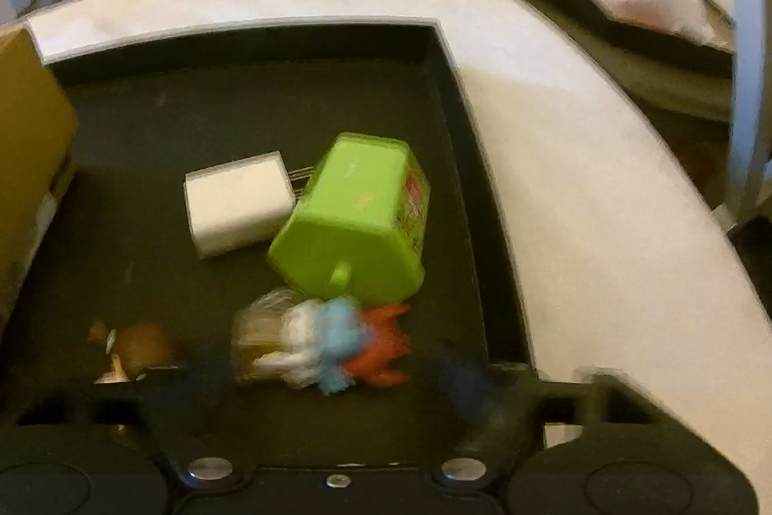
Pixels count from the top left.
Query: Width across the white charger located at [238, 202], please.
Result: 45 mm
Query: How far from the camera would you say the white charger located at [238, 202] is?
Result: 178 mm
